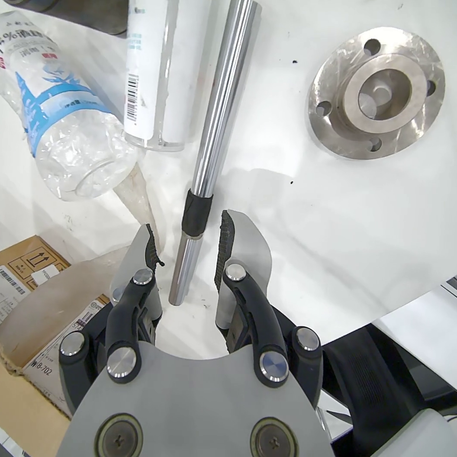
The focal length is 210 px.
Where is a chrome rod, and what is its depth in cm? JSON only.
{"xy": [217, 99], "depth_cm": 11.7}
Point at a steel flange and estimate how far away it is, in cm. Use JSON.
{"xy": [376, 93], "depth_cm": 9.4}
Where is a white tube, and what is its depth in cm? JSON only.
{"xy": [157, 73], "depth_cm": 10.3}
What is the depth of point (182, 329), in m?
0.244
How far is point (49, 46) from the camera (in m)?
0.126
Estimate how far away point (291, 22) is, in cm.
9.7
